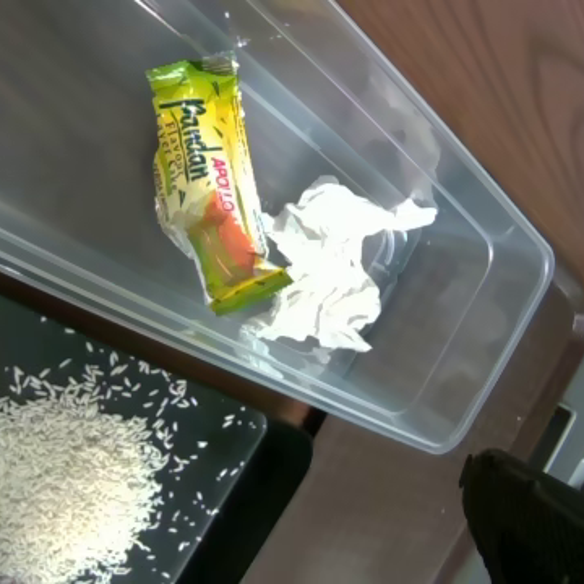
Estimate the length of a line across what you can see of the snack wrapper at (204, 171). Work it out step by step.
True size: about 12.8 cm
Endpoints: (177, 62), (239, 309)
Size in the image = sqrt((239 - 177)^2 + (309 - 62)^2) = 255 px
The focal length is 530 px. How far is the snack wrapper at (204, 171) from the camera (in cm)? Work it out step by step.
Depth = focal length * true size / size in the image = 530 * 12.8 / 255 = 26.6 cm
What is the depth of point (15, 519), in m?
0.291
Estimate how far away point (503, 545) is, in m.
0.084
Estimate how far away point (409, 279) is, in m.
0.358
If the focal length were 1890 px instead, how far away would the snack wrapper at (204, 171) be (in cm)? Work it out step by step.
Depth = focal length * true size / size in the image = 1890 * 12.8 / 255 = 94.9 cm
